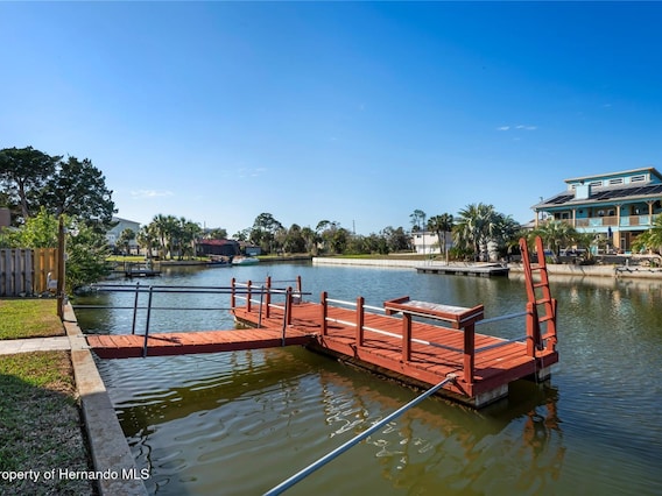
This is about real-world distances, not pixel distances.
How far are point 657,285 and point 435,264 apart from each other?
2170 centimetres

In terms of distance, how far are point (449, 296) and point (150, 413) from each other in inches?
876

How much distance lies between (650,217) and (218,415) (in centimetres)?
4579

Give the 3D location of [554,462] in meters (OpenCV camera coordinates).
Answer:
(2.94, 2.84, 5.73)

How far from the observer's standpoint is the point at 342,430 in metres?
6.52

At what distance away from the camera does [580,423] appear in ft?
23.2

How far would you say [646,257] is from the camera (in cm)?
3717

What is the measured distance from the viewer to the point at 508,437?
6440 mm

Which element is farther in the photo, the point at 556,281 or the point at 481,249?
the point at 481,249

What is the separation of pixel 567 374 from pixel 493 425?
156 inches

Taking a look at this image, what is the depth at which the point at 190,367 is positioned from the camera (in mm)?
9652

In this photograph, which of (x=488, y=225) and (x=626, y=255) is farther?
(x=488, y=225)

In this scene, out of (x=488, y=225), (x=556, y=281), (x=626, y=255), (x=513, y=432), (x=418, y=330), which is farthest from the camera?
(x=488, y=225)

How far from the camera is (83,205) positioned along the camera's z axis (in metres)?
51.5

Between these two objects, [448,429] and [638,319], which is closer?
[448,429]

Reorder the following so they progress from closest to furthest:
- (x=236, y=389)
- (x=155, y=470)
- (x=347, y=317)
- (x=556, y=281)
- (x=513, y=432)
(x=155, y=470)
(x=513, y=432)
(x=236, y=389)
(x=347, y=317)
(x=556, y=281)

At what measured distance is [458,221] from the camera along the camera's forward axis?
52.8 metres

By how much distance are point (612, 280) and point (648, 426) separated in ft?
100

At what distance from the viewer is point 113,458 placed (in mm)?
3832

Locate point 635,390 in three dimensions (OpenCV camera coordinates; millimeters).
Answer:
(5997, 2819, 8624)

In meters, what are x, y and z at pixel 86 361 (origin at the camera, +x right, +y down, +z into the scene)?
(-4.00, 1.86, 6.80)

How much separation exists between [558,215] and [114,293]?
4612cm

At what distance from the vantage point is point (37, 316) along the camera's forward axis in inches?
420
